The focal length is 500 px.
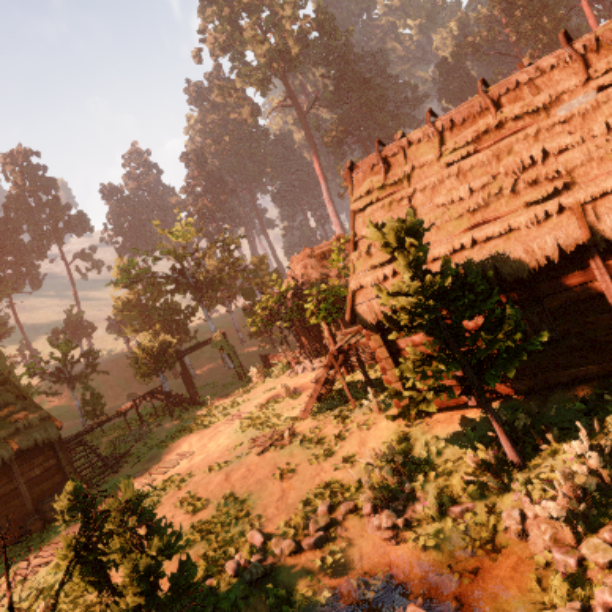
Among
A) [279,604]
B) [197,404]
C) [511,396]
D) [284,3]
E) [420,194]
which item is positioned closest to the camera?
[279,604]

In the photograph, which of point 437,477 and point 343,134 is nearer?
point 437,477

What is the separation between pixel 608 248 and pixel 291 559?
10101 mm

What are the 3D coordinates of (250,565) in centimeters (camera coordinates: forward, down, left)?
(1226, 598, 140)

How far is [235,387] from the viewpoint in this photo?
34027 mm

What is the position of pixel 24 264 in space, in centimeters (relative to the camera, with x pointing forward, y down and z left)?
(5791, -519, 3478)

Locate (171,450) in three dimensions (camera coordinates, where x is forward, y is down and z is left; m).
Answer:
(23.31, 6.57, 6.35)

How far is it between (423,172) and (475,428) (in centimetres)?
764

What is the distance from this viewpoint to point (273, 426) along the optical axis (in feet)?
66.3

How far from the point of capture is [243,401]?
27.3m

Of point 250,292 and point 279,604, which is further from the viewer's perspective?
point 250,292

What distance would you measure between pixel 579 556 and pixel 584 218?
6.72 m

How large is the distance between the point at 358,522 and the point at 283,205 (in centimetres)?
6898

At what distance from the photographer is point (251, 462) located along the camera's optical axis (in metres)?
17.7

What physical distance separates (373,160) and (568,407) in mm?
9587

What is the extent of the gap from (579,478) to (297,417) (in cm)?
1024

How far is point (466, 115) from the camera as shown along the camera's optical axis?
1578 cm

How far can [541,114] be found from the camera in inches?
555

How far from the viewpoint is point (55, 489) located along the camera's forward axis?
21.5 meters

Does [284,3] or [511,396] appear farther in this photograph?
[284,3]

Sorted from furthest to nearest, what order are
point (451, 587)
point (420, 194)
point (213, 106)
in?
point (213, 106)
point (420, 194)
point (451, 587)

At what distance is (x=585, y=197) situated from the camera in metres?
12.1

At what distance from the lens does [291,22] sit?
58.3 meters
